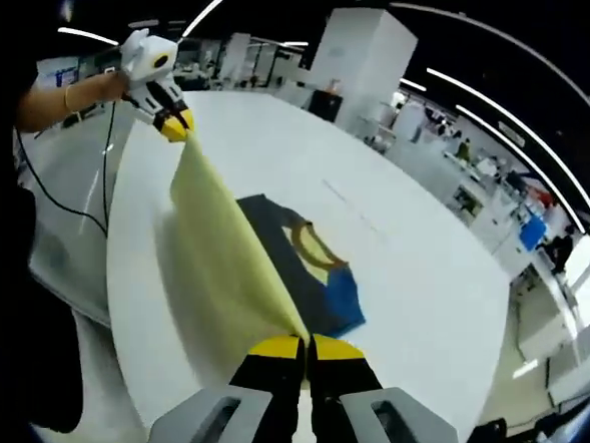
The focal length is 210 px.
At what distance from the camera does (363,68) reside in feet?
7.648

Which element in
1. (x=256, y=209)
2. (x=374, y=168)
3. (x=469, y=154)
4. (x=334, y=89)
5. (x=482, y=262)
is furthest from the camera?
(x=469, y=154)

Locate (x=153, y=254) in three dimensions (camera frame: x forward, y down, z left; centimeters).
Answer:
(29.6, 5.0, 23.6)

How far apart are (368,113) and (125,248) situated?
10.215ft

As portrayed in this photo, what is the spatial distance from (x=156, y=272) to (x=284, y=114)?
1.125 m

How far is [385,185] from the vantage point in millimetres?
723

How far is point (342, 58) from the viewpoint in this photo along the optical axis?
245.6cm

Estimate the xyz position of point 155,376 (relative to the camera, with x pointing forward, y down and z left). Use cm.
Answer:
(16.3, 18.0, 17.0)

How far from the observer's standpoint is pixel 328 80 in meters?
2.720

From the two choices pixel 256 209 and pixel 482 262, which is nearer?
pixel 256 209

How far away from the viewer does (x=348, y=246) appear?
43.2 cm

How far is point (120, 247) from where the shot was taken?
28.2 centimetres

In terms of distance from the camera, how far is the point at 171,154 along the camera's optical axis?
54.4 centimetres

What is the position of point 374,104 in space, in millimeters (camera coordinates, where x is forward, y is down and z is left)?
(2493, -1637, -1072)

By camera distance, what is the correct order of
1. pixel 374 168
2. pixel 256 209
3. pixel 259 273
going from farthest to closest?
pixel 374 168, pixel 256 209, pixel 259 273

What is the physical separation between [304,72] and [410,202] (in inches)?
134.34

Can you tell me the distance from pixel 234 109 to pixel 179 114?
938 millimetres

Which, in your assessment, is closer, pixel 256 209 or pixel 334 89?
pixel 256 209

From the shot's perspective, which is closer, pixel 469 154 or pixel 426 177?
pixel 426 177

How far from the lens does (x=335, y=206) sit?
0.528 meters

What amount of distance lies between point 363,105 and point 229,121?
2.587m

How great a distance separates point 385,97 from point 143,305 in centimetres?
372.9

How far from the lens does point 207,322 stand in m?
0.243
